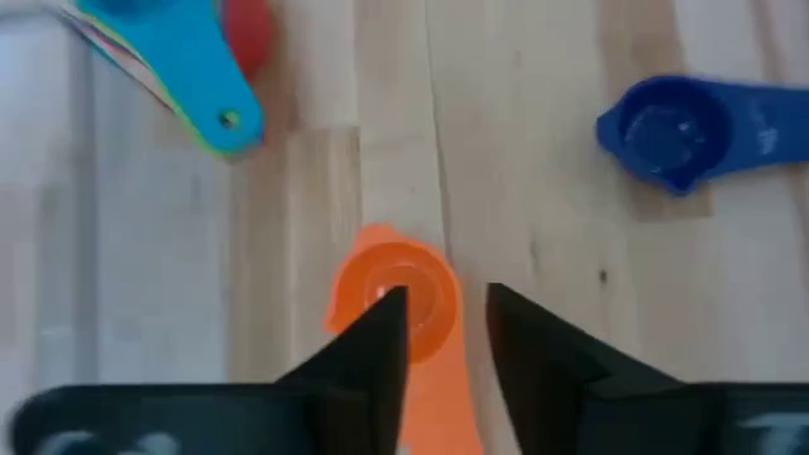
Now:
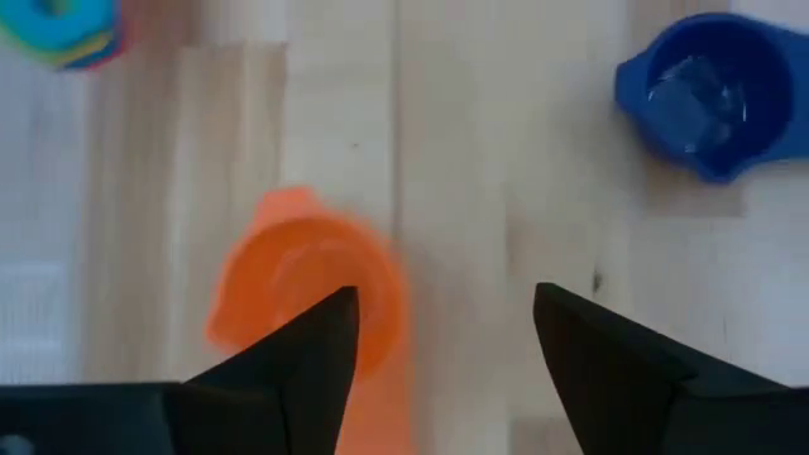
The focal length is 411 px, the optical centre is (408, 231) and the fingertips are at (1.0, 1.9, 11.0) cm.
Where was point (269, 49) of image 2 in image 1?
[348, 131]
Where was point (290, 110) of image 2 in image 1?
[365, 170]
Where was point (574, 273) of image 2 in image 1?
[584, 270]
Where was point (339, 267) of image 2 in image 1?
[410, 276]
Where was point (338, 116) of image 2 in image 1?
[400, 171]
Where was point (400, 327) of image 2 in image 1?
[457, 316]
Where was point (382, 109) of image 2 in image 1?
[431, 163]
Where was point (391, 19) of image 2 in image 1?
[431, 100]
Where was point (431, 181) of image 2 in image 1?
[472, 211]
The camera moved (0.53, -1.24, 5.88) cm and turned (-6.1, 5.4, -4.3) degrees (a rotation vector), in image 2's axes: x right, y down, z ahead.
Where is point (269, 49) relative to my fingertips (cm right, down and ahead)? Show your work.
Same point in image 1: (348, 131)
Lens distortion: small
Corrected for the turn = (348, 131) rotated by (6.1, -5.4, 4.3) degrees = (315, 75)
Parallax in x = 315 − 269 = 46 px
Pixels from centre = 315 − 408 = -93 px
Depth = (focal length × move right − pixels from centre × move ahead) ÷ parallax = (411 × 0.53 − (-93) × 5.88) ÷ 46 = (217.83 − (-546.84)) ÷ 46 = 764.67 ÷ 46 = 16.6 cm
Right of the camera = (x − centre x) × depth ÷ focal length = (269 − 408) × 16.6 ÷ 411 = -5.6 cm
Down from the camera = (y − centre y) × depth ÷ focal length = (49 − 231) × 16.6 ÷ 411 = -7.4 cm
Offset = (right, down, depth) − fingertips = (-5.6, -7.4, 16.6) − (1.0, 1.9, 11.0) = (-6.6, -9.3, 5.6) cm
Is that point where the fingertips would close? no
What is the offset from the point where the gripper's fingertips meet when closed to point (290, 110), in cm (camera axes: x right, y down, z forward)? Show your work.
Same point in image 1: (365, 170)
Lens distortion: small
Corrected for the turn = (365, 170) rotated by (6.1, -5.4, 4.3) degrees = (330, 119)
Parallax in x = 330 − 290 = 40 px
Pixels from centre = 330 − 408 = -78 px
Depth = (focal length × move right − pixels from centre × move ahead) ÷ parallax = (411 × 0.53 − (-78) × 5.88) ÷ 40 = (217.83 − (-458.64)) ÷ 40 = 676.47 ÷ 40 = 16.9 cm
Right of the camera = (x − centre x) × depth ÷ focal length = (290 − 408) × 16.9 ÷ 411 = -4.9 cm
Down from the camera = (y − centre y) × depth ÷ focal length = (110 − 231) × 16.9 ÷ 411 = -5.0 cm
Offset = (right, down, depth) − fingertips = (-4.9, -5.0, 16.9) − (1.0, 1.9, 11.0) = (-5.9, -6.9, 5.9) cm
Is that point where the fingertips would close? no
